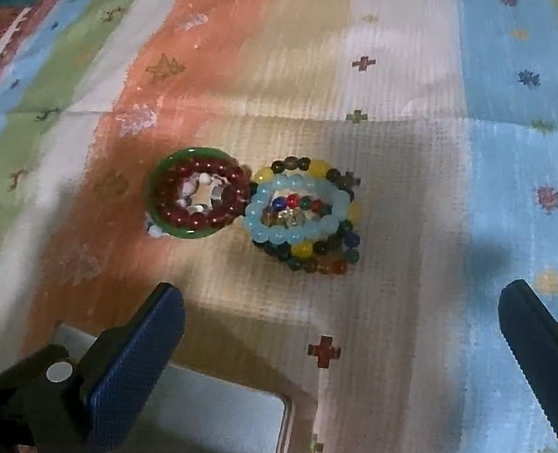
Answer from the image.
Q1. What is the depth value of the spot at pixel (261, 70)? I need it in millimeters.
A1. About 328 millimeters.

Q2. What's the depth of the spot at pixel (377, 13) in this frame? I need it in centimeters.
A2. 32.9 centimeters from the camera.

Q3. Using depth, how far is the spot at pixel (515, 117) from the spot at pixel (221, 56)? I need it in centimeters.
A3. Estimated: 26.3 centimeters.

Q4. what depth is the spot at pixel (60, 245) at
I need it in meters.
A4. It's 0.294 meters away.

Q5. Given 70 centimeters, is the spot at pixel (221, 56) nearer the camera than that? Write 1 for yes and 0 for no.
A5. 1

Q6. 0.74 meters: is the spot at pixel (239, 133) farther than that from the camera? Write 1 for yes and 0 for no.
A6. 0

